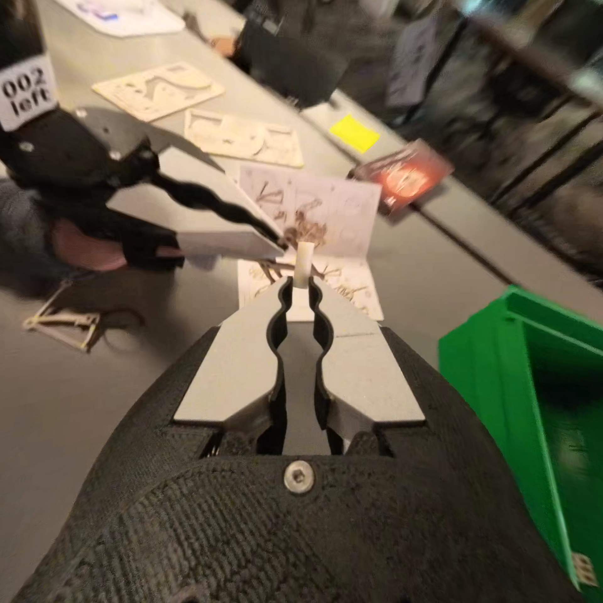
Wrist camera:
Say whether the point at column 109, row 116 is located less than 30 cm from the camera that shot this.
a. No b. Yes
b

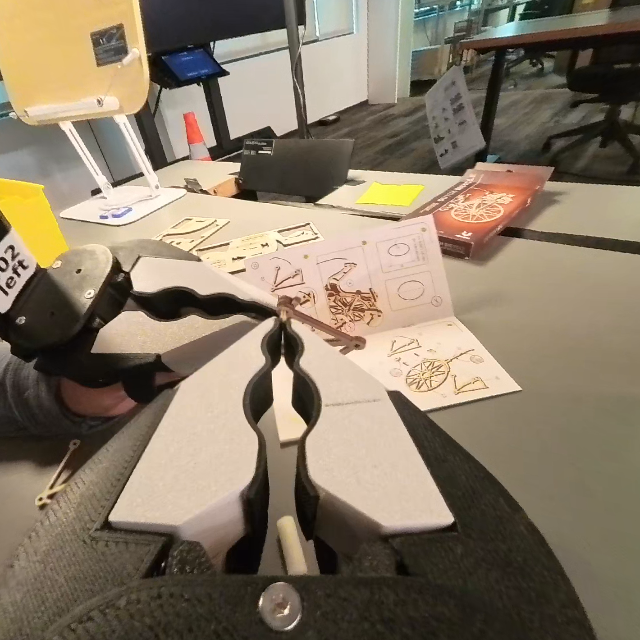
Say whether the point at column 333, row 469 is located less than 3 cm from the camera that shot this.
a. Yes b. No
b

